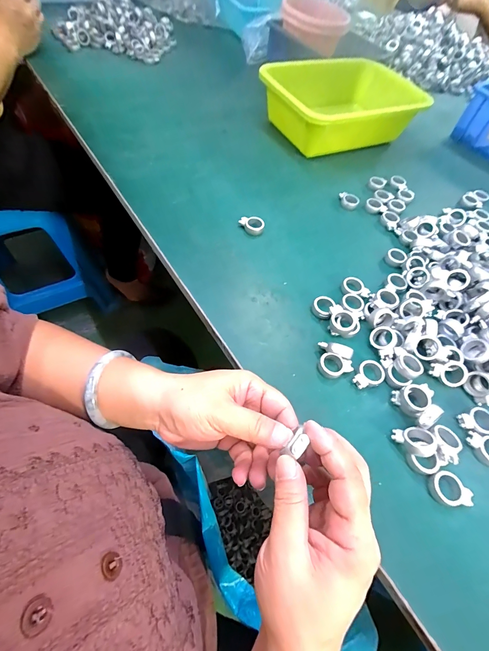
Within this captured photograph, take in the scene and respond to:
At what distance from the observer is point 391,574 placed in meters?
0.223

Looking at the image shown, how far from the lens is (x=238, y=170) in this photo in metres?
0.480

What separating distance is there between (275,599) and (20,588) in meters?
0.127

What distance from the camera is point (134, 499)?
20.8 centimetres

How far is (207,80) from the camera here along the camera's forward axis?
2.168ft

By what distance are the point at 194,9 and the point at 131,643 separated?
1280 mm

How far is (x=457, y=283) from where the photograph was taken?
364mm

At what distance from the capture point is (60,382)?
25.3 cm

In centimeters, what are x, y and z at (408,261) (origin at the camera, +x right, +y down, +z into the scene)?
(21.1, -8.2, 38.3)

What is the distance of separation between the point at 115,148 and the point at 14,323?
0.325 m

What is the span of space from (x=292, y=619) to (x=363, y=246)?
0.397 m

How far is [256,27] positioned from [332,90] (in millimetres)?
309

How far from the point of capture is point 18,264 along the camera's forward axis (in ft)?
3.995

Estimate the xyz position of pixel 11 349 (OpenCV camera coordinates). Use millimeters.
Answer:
(-191, 20, 243)

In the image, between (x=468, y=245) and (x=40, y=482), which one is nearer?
(x=40, y=482)

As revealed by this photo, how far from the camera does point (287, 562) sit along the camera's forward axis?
0.536ft

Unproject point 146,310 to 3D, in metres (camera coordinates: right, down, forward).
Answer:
(-0.385, -0.061, 1.171)

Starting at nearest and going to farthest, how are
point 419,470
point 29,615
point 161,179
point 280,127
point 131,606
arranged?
point 29,615, point 131,606, point 419,470, point 161,179, point 280,127

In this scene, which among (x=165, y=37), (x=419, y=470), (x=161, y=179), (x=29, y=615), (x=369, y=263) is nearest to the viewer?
(x=29, y=615)

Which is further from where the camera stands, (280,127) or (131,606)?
(280,127)

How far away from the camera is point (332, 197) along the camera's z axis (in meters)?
0.465

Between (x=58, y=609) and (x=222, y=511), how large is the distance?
2.365 feet

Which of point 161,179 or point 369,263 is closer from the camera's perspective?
point 369,263
